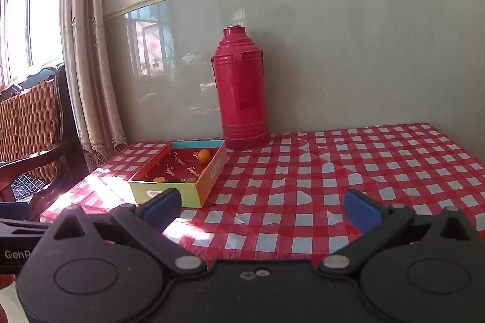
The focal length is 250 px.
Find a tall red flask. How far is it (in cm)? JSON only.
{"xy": [236, 60], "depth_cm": 63.5}
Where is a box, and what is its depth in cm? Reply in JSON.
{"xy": [176, 160], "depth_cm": 67.4}
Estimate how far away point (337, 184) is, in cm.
50.2
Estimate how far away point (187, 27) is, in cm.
79.7
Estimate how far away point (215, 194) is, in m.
0.512
